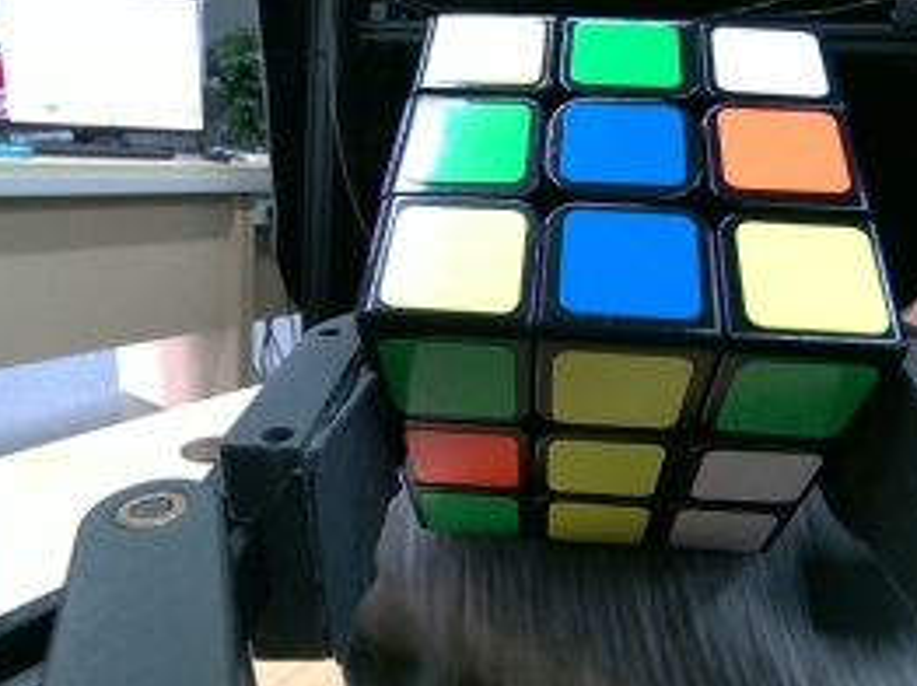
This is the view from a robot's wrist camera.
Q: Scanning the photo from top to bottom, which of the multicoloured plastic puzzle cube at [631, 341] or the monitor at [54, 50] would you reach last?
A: The multicoloured plastic puzzle cube.
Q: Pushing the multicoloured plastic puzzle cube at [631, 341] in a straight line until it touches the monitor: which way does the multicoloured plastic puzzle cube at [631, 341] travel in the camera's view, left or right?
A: Left.
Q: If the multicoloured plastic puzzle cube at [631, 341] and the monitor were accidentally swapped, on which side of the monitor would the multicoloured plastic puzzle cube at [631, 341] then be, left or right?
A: Left.
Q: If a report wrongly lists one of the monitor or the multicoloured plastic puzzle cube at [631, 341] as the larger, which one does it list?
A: The multicoloured plastic puzzle cube.
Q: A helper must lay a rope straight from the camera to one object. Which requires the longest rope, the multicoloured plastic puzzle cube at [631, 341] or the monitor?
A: The monitor.
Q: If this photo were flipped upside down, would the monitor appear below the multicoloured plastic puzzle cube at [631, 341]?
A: Yes.
